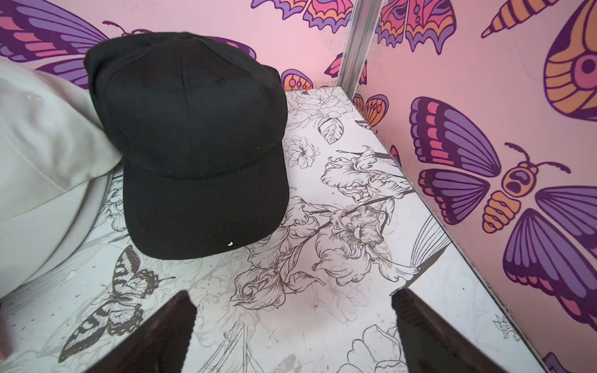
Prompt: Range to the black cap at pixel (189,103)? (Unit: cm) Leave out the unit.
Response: 18.2

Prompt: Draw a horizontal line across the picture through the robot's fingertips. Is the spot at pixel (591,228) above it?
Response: yes

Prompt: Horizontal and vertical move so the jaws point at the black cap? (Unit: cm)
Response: left by 9.1 and up by 6.5

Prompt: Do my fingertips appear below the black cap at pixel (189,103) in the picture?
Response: yes

